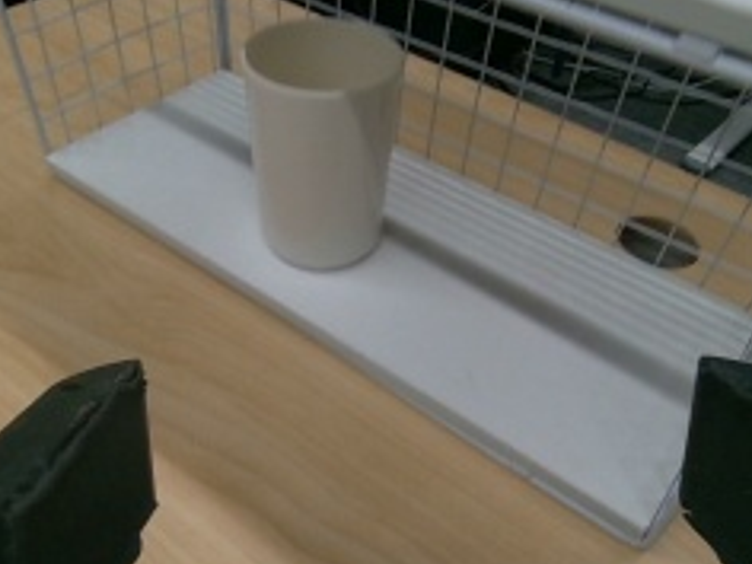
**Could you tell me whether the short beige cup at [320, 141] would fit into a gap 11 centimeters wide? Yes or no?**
Yes

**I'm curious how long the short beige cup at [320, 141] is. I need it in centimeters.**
It's 11.9 centimeters long.

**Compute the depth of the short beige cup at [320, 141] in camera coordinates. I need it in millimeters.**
298 millimeters.

